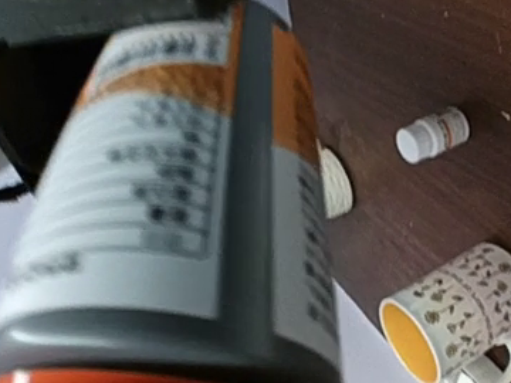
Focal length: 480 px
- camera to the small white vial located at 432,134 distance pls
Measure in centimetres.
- The small white vial located at 432,134 sits about 37.6 cm away.
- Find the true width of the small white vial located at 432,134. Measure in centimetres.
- I'd say 3.2 cm.
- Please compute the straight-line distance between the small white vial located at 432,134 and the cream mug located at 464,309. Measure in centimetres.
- About 14.5 cm apart.
